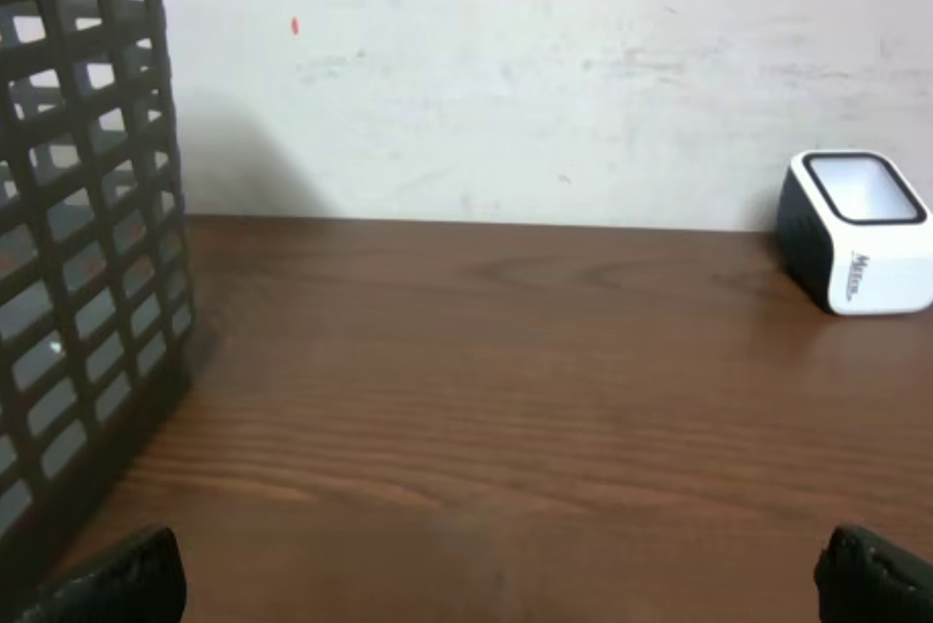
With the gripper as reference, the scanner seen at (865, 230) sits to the right.
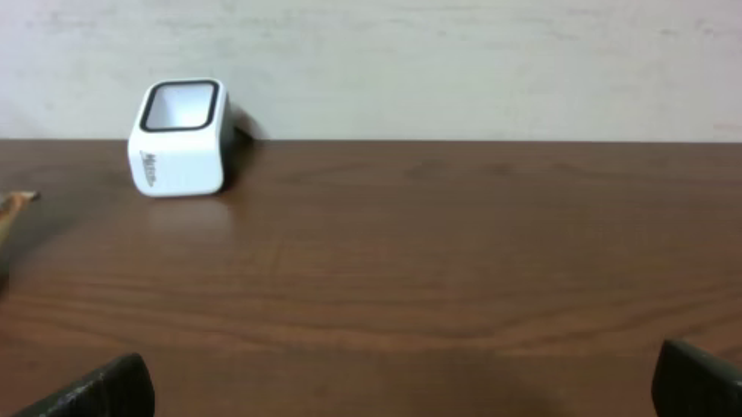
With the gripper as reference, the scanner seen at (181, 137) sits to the left.
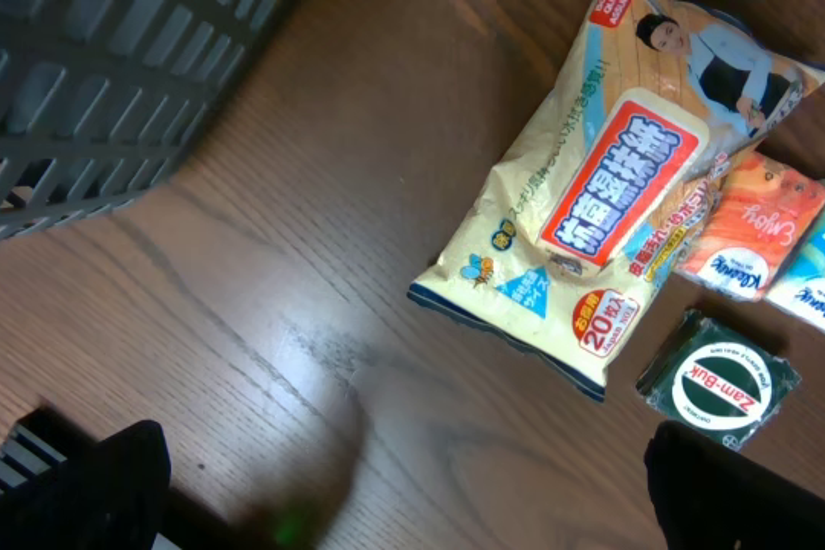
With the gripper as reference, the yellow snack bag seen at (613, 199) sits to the right.
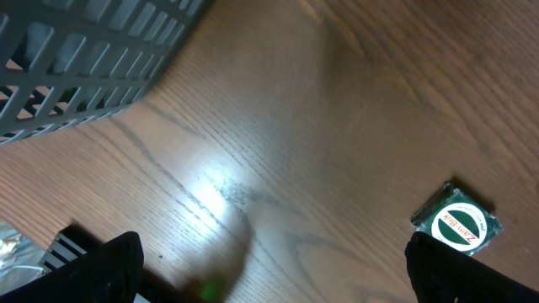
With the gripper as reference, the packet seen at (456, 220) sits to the right.
